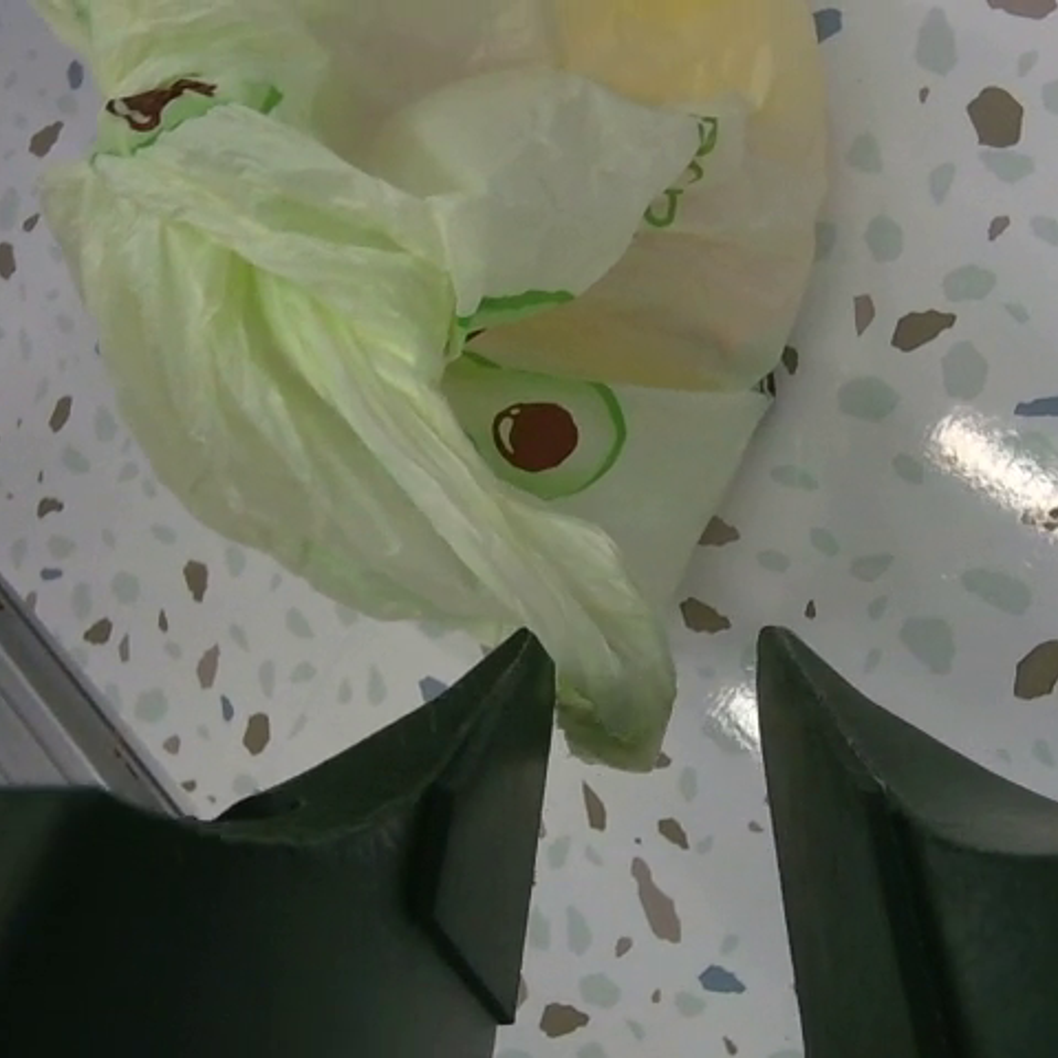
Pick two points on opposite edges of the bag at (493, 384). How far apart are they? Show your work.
Actual size ≈ 16.6 cm
Edges: (115, 384), (757, 384)
Size in the image = 757 − 115 = 642 px
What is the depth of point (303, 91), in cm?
16.8
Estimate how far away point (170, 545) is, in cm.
39.9
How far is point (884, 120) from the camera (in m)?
0.287
